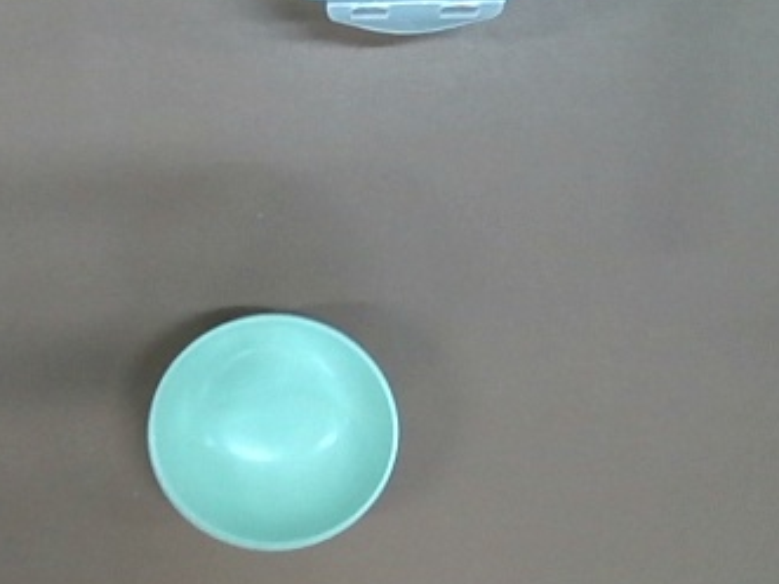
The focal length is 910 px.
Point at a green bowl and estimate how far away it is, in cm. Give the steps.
Pixel: (274, 415)
Edge pixels: (163, 377), (382, 487)
Size in the image = √((382 - 163)² + (487 - 377)²) = 245 px
Real size ≈ 13.7 cm
Distance = focal length · real size / size in the image = 910 · 13.7 / 245 = 50.9 cm
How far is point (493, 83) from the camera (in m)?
0.490
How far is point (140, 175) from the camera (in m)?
0.505
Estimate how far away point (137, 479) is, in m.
0.549
